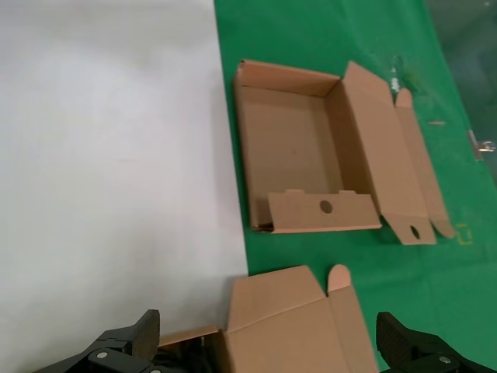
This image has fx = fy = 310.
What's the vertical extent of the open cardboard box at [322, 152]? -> It's 4.7 cm tall.
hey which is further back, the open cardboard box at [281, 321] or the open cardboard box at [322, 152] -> My answer is the open cardboard box at [322, 152].
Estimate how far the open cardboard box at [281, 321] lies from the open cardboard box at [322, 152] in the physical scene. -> Close to 27.5 cm.
